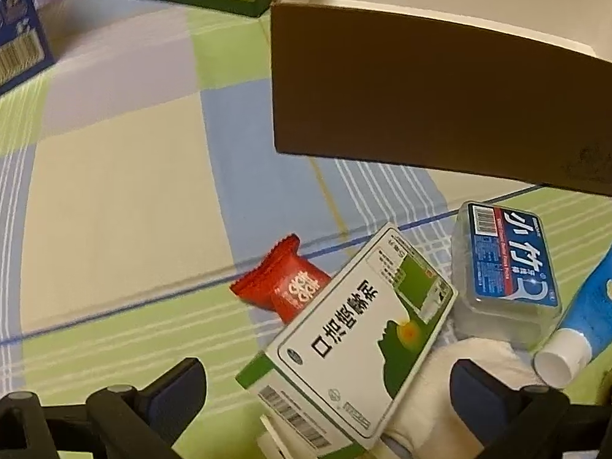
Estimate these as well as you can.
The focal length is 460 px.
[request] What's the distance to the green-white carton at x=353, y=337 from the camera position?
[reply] 17.6 cm
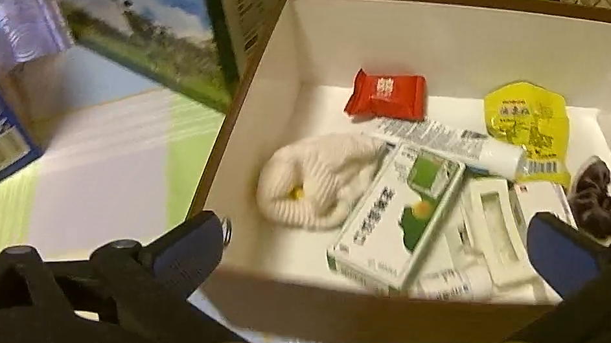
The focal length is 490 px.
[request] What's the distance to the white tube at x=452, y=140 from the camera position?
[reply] 38.5 cm
